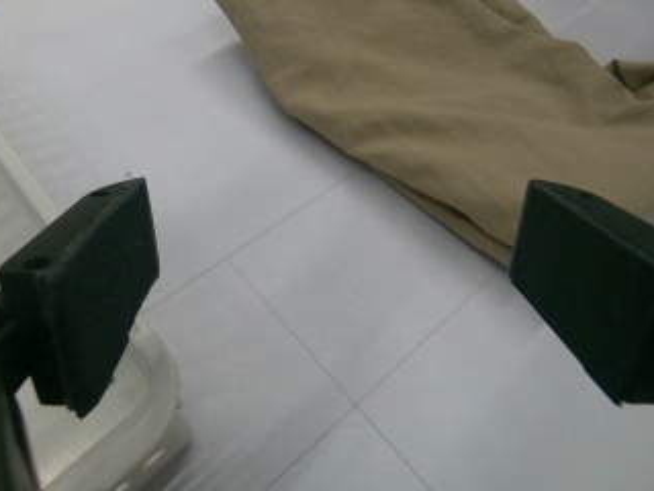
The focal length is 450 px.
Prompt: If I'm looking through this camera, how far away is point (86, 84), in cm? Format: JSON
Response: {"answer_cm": 27.6}

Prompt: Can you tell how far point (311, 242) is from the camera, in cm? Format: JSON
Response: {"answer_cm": 22.7}

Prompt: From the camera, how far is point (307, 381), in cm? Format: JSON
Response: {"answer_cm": 18.9}

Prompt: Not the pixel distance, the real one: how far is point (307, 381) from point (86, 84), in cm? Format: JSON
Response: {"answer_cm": 23.4}

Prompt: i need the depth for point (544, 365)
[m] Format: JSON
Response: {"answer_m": 0.202}

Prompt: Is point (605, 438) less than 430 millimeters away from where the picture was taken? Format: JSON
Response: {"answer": true}

